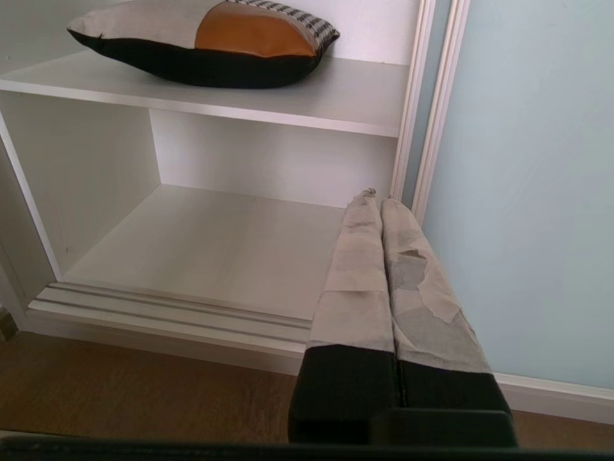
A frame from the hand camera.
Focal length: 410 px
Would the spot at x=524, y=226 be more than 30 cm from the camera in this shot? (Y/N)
Y
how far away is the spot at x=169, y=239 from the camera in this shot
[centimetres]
107.7 cm from the camera.
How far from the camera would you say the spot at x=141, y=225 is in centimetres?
It's 112.7 cm away.
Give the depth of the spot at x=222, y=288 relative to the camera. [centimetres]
It's about 94.2 cm away.
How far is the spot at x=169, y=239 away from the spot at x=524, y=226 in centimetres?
roughly 82.8 cm
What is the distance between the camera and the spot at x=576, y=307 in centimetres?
Roughly 63.9 cm.
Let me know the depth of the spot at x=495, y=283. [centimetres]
Maybe 65.3 cm.
